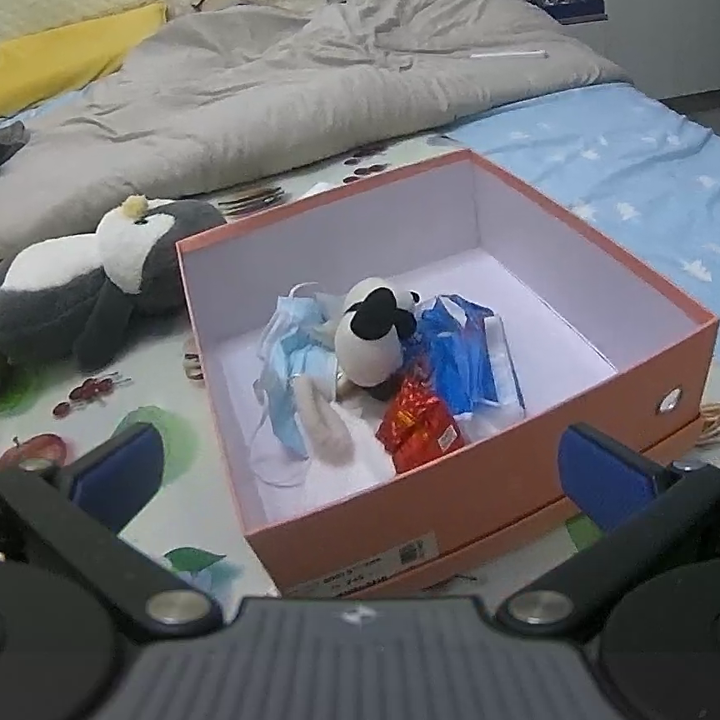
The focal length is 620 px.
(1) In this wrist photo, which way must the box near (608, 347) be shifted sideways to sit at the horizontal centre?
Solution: left
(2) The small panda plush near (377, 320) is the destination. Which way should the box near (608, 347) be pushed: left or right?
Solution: left
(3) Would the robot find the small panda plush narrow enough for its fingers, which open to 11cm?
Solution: yes
